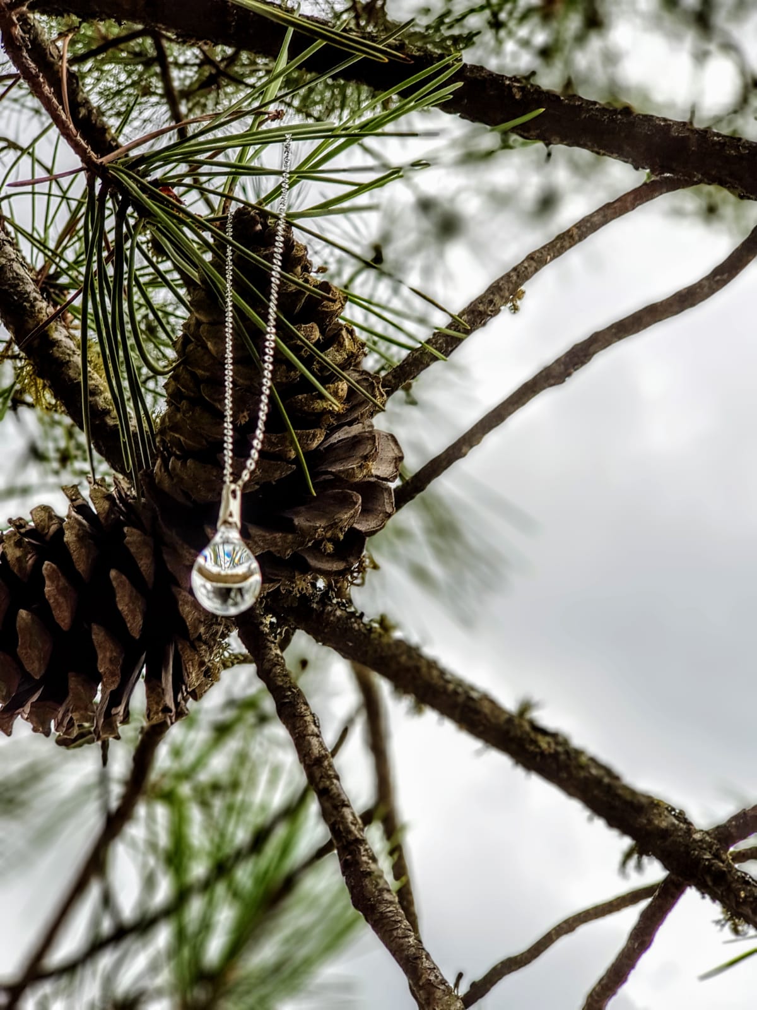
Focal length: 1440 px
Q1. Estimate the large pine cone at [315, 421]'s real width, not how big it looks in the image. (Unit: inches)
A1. roughly 2.2 in

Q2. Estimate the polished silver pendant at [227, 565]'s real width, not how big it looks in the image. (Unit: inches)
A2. roughly 0.5 in

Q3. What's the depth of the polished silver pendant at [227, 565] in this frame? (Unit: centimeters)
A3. roughly 30.9 cm

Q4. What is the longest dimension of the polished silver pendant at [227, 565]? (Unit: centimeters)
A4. roughly 2.8 cm

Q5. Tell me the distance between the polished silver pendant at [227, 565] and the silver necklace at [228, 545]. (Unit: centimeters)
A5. roughly 0.4 cm

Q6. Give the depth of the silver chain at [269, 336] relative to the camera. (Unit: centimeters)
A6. roughly 32.6 cm

